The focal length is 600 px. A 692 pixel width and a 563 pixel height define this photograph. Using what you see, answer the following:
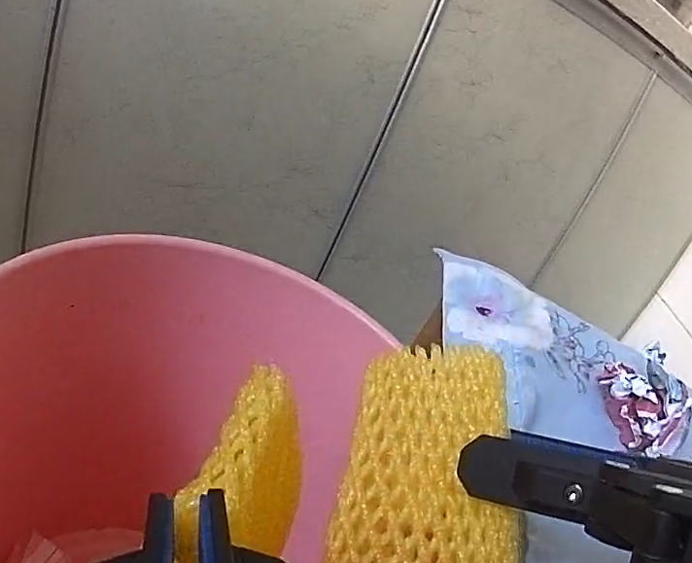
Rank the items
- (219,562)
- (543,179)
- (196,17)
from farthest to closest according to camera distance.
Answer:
(543,179)
(196,17)
(219,562)

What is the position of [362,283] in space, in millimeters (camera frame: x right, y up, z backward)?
(24, -3, -884)

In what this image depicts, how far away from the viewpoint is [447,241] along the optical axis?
889mm

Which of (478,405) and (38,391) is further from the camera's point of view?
(38,391)

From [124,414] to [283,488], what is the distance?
18.9 cm

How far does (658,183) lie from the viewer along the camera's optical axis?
3.184ft

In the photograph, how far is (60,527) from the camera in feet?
1.074

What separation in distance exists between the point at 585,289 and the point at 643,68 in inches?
17.22

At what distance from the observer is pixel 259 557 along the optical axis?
0.094 metres

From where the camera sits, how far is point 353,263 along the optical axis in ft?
2.803

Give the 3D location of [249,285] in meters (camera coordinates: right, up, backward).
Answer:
(-0.048, -0.002, -0.297)

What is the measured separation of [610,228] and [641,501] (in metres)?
0.983

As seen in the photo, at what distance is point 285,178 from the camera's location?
728 mm

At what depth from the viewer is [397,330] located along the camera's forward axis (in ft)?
3.206

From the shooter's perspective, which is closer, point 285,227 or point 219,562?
point 219,562

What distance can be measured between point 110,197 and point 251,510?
1.957 feet

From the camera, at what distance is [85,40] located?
0.535 m
